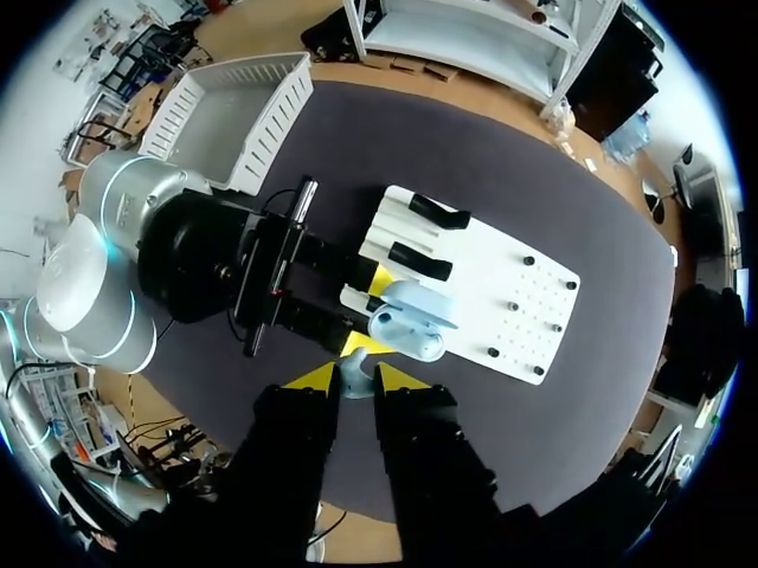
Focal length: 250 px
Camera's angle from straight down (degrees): 5°
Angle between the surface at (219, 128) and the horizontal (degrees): 1°
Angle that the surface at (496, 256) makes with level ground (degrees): 0°
